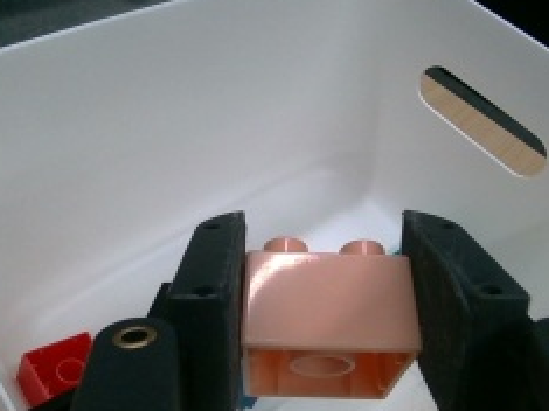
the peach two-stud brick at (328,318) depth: 93 millimeters.
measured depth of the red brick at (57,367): 219 millimeters.
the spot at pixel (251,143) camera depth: 301 millimeters.
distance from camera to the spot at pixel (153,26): 204 millimeters.
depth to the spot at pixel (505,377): 75 millimeters.
